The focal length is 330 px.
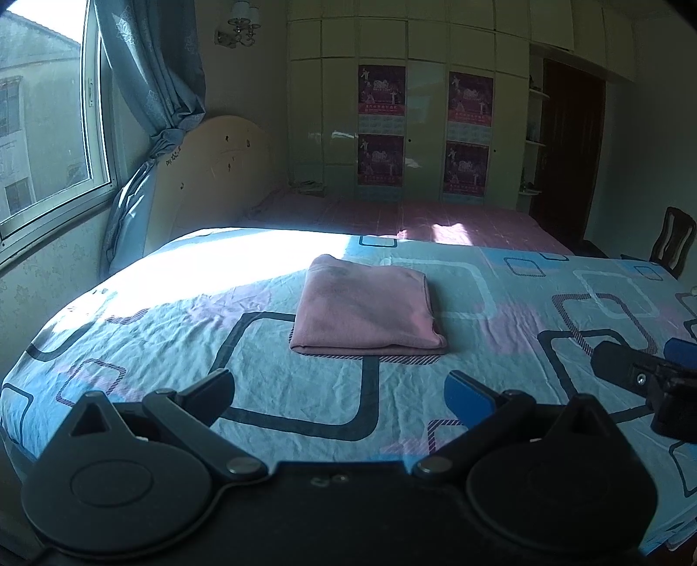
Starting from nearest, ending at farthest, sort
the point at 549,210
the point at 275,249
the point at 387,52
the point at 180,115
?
1. the point at 275,249
2. the point at 180,115
3. the point at 387,52
4. the point at 549,210

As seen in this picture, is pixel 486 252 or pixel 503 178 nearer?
pixel 486 252

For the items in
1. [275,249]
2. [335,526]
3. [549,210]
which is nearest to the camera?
[335,526]

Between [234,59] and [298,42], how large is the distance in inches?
41.15

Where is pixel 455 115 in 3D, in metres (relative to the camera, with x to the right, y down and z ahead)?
(0.977, -1.546, 2.348)

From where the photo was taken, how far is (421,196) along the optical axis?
276.3 cm

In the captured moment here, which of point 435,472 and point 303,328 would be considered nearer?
point 435,472

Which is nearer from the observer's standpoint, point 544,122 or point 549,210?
point 544,122

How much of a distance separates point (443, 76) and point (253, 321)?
2674mm

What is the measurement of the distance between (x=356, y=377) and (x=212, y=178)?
1.398 m

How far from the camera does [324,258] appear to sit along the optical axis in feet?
2.339

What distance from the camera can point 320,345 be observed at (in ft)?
1.660

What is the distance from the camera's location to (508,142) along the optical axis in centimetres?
238.8

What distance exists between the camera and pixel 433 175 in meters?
2.659

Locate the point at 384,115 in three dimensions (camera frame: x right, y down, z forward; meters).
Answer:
(0.360, -1.539, 2.447)

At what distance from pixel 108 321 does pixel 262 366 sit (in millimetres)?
359

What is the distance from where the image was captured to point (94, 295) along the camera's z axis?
596 mm

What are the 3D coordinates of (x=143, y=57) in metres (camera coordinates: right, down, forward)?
(-0.683, -0.819, 0.727)

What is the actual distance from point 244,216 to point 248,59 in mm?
1082

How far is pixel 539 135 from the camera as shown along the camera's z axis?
2.613 m

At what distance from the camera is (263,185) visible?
2.119m

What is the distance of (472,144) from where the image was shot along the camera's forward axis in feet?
8.064

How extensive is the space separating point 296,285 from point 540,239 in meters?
1.577
